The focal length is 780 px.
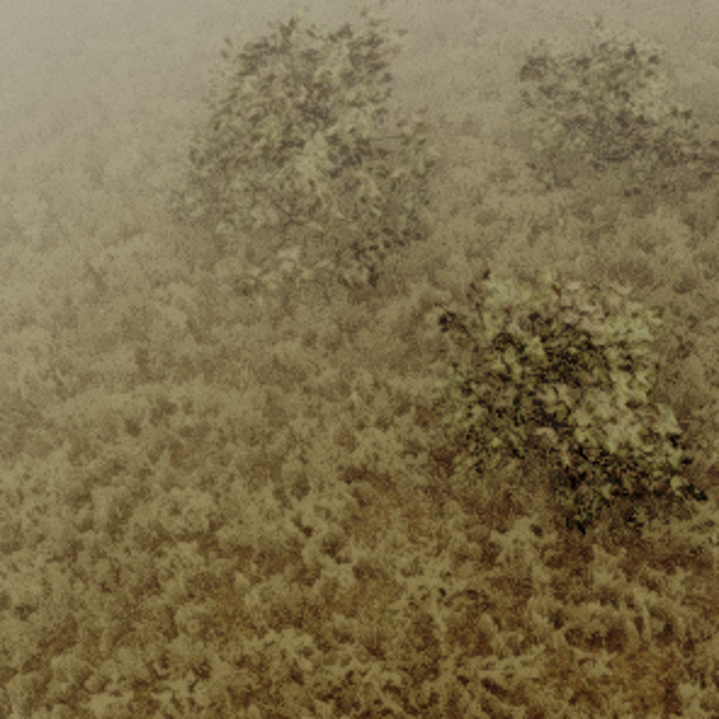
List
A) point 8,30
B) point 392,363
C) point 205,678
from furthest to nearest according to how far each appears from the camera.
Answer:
point 8,30 → point 392,363 → point 205,678

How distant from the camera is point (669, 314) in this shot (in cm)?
887

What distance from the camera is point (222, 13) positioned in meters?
16.2

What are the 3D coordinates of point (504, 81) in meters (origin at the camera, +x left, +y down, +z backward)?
(-2.45, -4.86, -13.41)

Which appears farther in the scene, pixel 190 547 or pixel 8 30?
pixel 8 30

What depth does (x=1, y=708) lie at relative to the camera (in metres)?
7.06

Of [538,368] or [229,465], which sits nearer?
[538,368]

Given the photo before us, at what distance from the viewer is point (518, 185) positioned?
38.0 ft

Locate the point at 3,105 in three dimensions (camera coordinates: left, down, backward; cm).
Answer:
(728, -517, -1444)

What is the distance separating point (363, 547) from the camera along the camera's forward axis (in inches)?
309

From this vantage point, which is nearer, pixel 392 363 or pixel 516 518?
pixel 516 518

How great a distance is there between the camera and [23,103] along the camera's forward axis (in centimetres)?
1446

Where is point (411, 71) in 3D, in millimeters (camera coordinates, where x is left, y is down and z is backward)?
(-900, -5121, -13431)

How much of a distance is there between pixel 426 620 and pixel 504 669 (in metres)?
0.69

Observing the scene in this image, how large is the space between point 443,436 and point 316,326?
213cm

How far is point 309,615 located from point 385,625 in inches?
26.2

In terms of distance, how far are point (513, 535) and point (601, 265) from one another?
441cm

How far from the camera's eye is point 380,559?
754 cm

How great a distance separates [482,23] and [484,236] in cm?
630

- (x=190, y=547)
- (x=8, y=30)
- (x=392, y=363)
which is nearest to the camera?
(x=190, y=547)

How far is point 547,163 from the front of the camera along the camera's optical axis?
1135 centimetres

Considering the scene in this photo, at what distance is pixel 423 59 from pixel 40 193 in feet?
23.3

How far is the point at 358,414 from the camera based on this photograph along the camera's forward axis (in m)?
9.01
